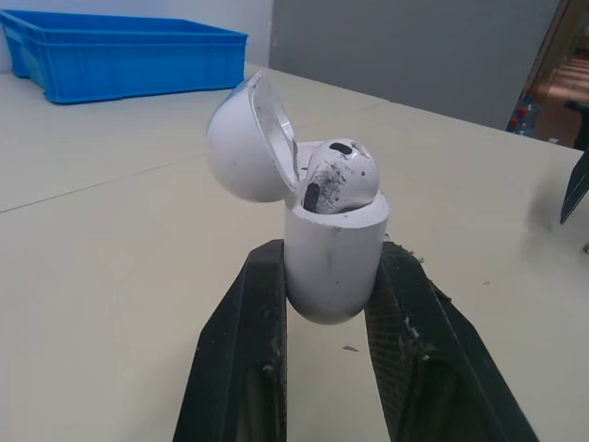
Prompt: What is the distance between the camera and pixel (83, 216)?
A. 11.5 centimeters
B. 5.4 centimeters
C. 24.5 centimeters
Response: C. 24.5 centimeters

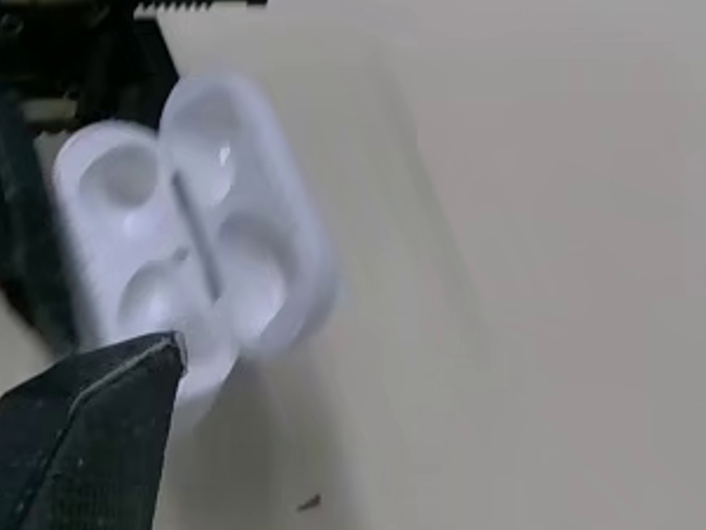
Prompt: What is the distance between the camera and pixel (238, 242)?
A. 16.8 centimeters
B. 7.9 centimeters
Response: A. 16.8 centimeters

